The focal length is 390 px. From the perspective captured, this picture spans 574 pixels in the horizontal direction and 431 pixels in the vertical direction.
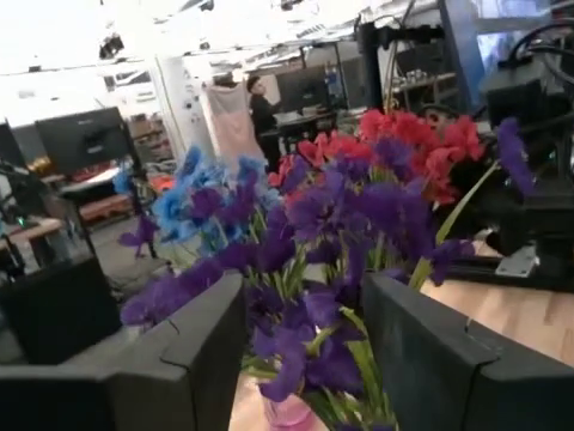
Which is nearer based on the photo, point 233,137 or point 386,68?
point 386,68

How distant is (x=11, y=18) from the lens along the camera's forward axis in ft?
13.56

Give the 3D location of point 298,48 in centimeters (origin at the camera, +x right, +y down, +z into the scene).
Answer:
(15.0, -227.9, 531.1)

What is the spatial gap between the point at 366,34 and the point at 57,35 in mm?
4825

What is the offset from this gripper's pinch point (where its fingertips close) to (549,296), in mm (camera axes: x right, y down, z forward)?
(415, 110, 523)

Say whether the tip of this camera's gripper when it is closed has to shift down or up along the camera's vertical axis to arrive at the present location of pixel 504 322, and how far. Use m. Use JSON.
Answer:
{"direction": "down", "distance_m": 0.143}

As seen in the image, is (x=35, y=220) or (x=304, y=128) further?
(x=304, y=128)

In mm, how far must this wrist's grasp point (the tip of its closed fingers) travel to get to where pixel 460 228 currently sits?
364

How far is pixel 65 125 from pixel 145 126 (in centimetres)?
267.4

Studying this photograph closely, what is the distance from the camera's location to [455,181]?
429 millimetres

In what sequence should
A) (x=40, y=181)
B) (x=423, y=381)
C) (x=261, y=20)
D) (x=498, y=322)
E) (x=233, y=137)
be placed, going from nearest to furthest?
(x=423, y=381), (x=498, y=322), (x=40, y=181), (x=261, y=20), (x=233, y=137)

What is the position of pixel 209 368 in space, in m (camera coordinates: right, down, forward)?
(-0.013, 0.026, 0.066)

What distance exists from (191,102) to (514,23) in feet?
17.12

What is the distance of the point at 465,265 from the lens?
756 millimetres

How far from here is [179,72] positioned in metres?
5.59

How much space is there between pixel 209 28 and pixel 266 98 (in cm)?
185.0

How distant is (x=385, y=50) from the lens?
110.1 cm

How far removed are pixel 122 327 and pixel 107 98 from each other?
3.53 metres

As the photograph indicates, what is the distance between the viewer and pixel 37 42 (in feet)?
14.29

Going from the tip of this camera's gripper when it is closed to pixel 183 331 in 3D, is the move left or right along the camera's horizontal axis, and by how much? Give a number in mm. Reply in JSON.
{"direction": "left", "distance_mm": 24}

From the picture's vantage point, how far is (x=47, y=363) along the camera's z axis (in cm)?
229.0

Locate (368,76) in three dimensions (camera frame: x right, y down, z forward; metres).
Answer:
(0.233, -0.399, 1.120)

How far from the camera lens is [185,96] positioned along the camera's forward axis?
569.2 centimetres

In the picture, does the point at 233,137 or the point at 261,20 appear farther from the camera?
the point at 233,137

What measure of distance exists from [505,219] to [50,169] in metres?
3.17

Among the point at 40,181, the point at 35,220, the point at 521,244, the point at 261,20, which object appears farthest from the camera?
the point at 261,20

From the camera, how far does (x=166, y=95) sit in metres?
5.53
